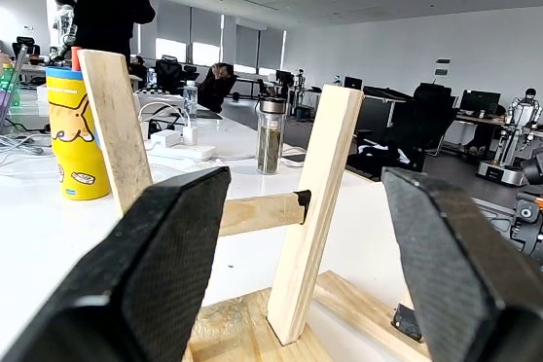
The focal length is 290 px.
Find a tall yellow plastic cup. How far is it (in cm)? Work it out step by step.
Pixel: (73, 135)
Edge pixels: (59, 69), (88, 200)
Apparent size = sqrt((88 - 59)^2 + (200 - 69)^2) = 134 px
Actual size: about 20.8 cm
Distance from the camera = focal length * actual size / apparent size = 290 * 20.8 / 134 = 45.0 cm
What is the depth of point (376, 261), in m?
0.416
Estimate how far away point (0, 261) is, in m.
0.320
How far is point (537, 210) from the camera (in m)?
0.228
